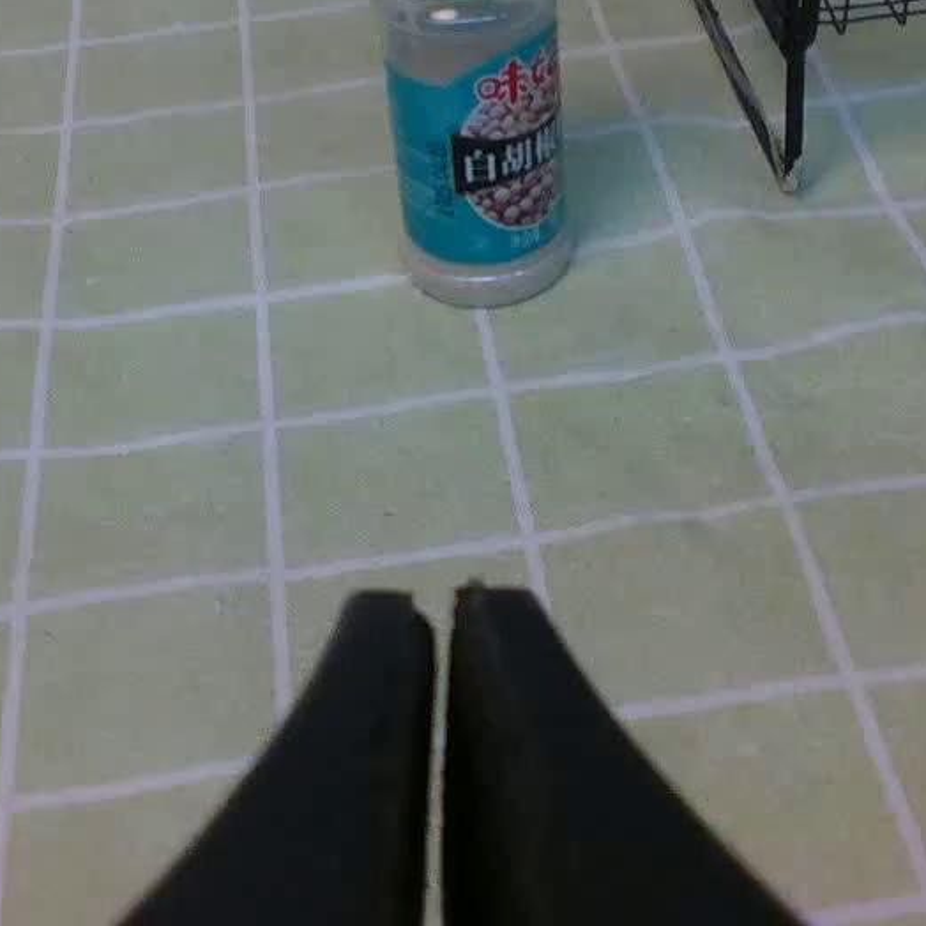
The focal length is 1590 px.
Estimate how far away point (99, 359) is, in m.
0.346
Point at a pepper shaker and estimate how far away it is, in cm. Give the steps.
Position in the image: (478, 62)
Endpoints: (384, 56), (559, 48)
Apparent span = √((559 − 384)² + (56 − 48)²) = 175 px
Real span ≈ 3.4 cm
Depth = focal length × real span ÷ apparent span = 1590 × 3.4 ÷ 175 = 30.9 cm
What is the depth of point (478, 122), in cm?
31.4
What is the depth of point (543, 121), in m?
0.322
